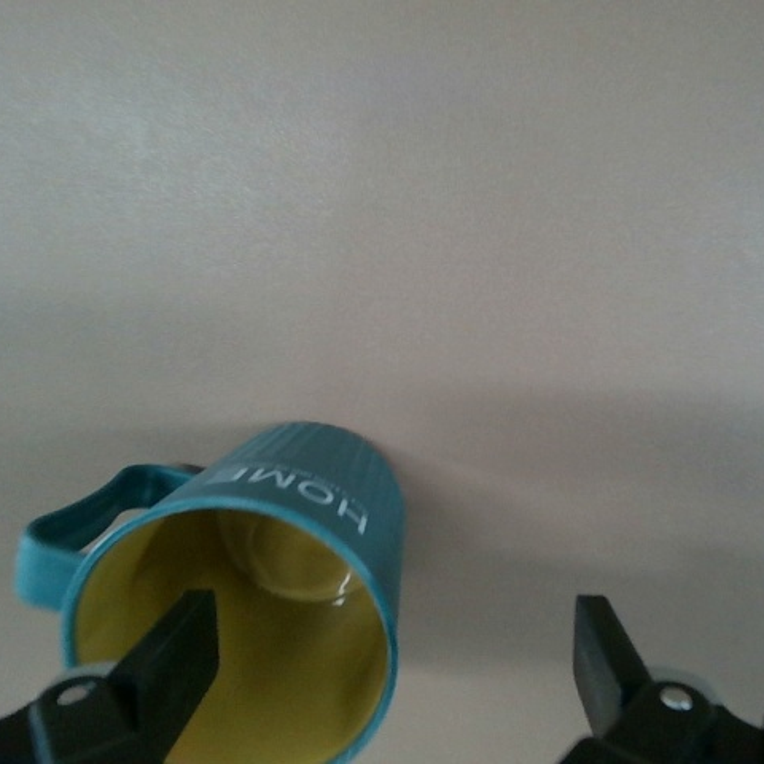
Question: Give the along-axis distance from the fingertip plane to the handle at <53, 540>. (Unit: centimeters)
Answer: 0.6 centimeters

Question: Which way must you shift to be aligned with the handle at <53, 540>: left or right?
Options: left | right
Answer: left

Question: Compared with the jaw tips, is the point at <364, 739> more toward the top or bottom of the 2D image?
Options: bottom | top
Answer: bottom

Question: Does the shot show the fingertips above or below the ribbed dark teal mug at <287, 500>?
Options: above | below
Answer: below

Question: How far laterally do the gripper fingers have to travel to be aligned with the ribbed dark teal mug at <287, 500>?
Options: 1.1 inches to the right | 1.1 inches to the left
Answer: 1.1 inches to the left

